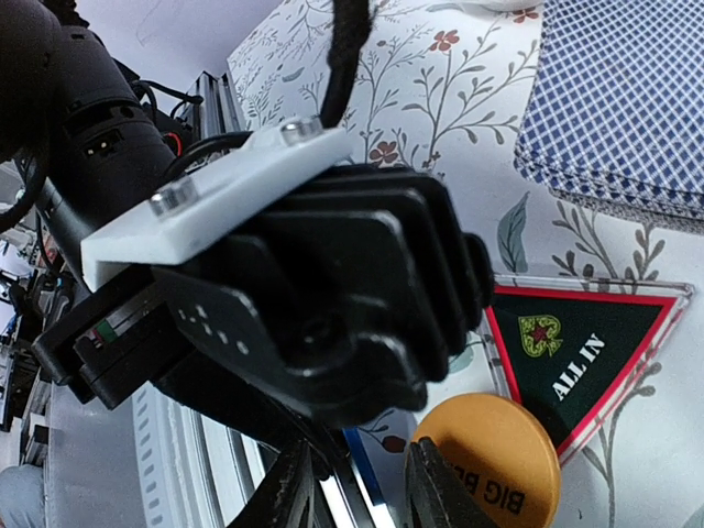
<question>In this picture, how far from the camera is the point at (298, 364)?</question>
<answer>4 cm.</answer>
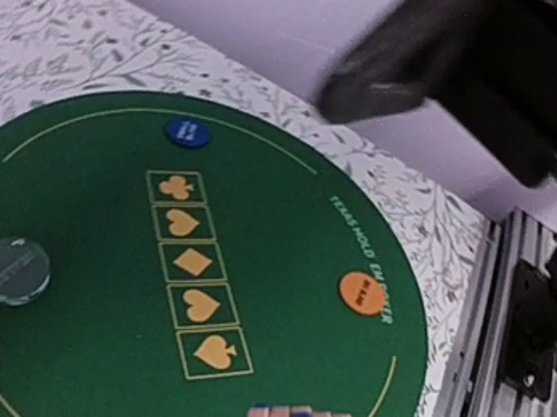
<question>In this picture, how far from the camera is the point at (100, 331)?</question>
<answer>40 cm.</answer>
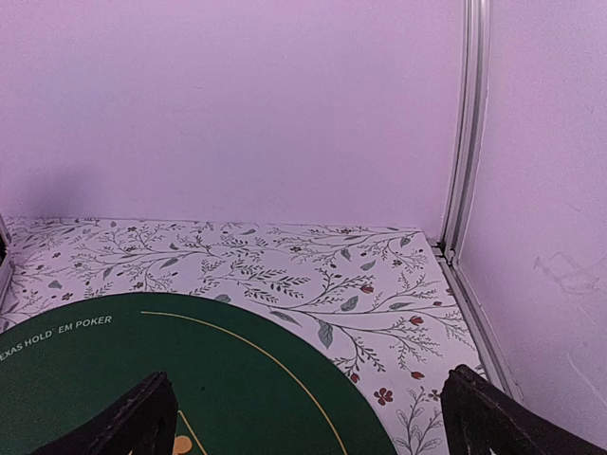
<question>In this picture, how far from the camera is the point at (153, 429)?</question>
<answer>8 cm.</answer>
